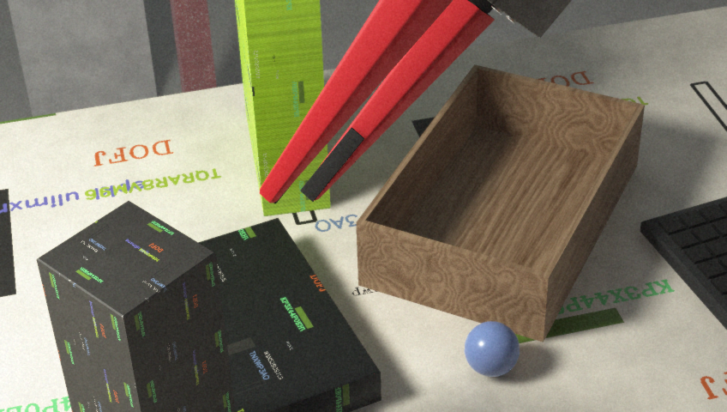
Q: Measure how far the bin at [501, 200] and the surface at [399, 201] are from each other. Round it.
A: approx 4 inches
Q: Depth to the surface at [244, 112], please. Round it.
A: Somewhere near 49 inches.
Q: Which one is more in the foreground, the bin at [501, 200] or the surface at [368, 388]?
A: Looks like the surface at [368, 388].
Q: What's the front-to-back distance from the box at [286, 329] to the surface at [166, 58], relative to the camera? Round it.
A: My estimate is 75 inches.
Q: Find out if the ball at [491, 348] is farther than 70 inches from the camera
A: No.
Q: What depth would a depth sensor at the camera report for the surface at [133, 48]? Round it.
A: Somewhere near 105 inches.
Q: Measure the straight-line distance from the box at [286, 329] to the surface at [358, 310]. Round it.
A: Estimated: 3 inches.
